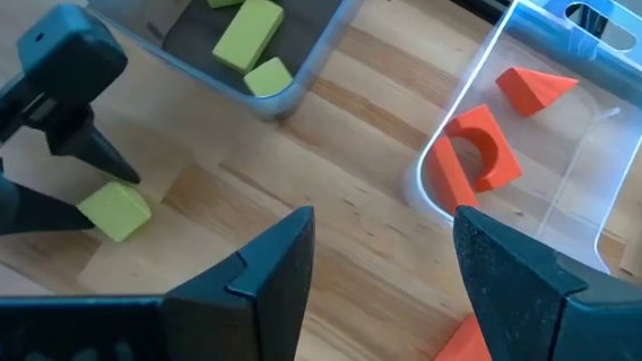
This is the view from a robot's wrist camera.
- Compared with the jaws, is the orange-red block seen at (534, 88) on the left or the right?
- right
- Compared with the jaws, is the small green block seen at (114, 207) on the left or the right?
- left
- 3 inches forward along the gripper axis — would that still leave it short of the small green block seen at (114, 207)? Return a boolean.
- true
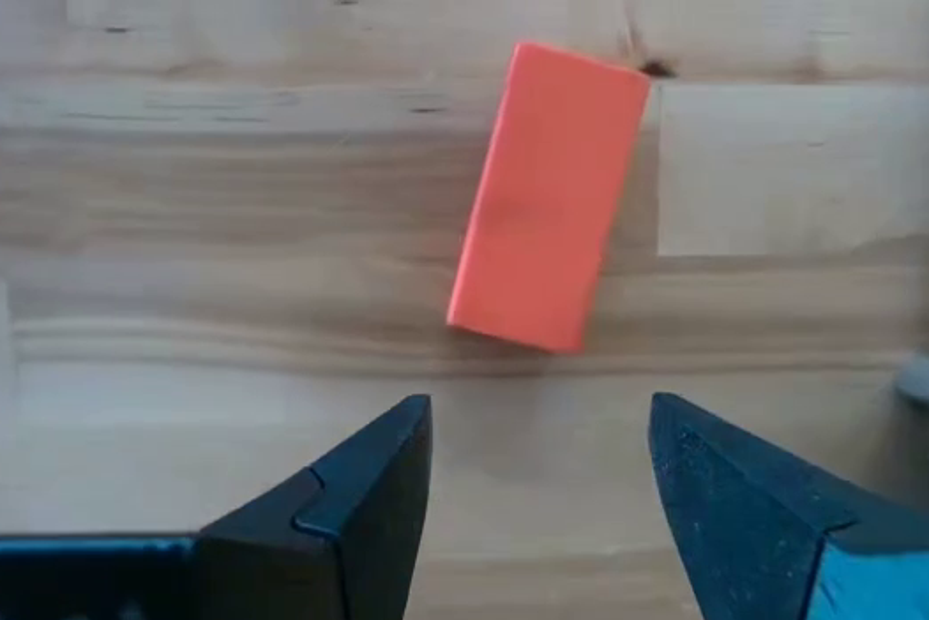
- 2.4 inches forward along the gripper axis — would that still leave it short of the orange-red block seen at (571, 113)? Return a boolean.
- false
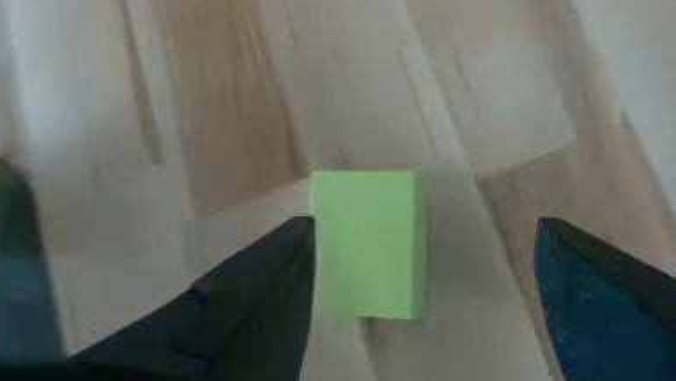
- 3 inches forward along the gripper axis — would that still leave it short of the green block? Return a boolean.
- false
